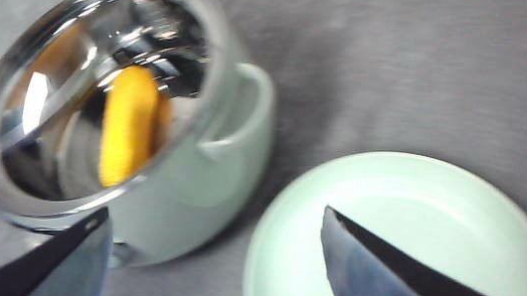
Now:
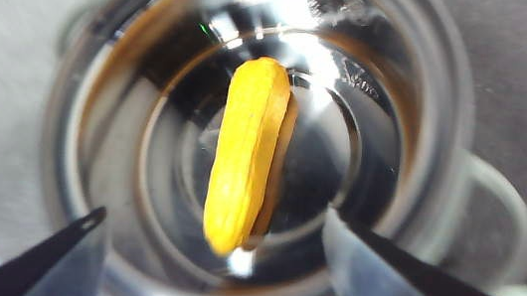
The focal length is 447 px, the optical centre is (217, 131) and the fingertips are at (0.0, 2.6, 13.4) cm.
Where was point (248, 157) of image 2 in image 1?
[125, 125]
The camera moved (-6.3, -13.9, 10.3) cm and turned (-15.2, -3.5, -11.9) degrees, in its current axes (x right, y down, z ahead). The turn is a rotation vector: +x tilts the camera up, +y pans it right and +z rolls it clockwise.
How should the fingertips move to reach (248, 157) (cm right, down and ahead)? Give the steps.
Same point in image 1: (125, 125)
Lens distortion: small
Without the rotation = (125, 125) rotated by (15.2, 3.5, 11.9) degrees = (166, -12)
Parallax in y = -12 - 157 = -169 px
Pixels from centre = -12 - 131 = -143 px
Depth = (focal length * move down - pixels from centre * move ahead) / parallax = (447 * (-13.9) - (-143) * 10.3) / (-169) = (-6213.3 - (-1472.9)) / (-169) = -4740.4 / (-169) = 28.0 cm
Right of the camera = (x - centre x) * depth / focal length = (248 - 217) * 28.0 / 447 = 1.9 cm
Down from the camera = (y - centre y) * depth / focal length = (157 - 131) * 28.0 / 447 = 1.6 cm
Offset = (right, down, depth) - fingertips = (1.9, 1.6, 28.0) - (0.0, 2.6, 13.4) = (1.9, -1.0, 14.6) cm
Between the fingers? no
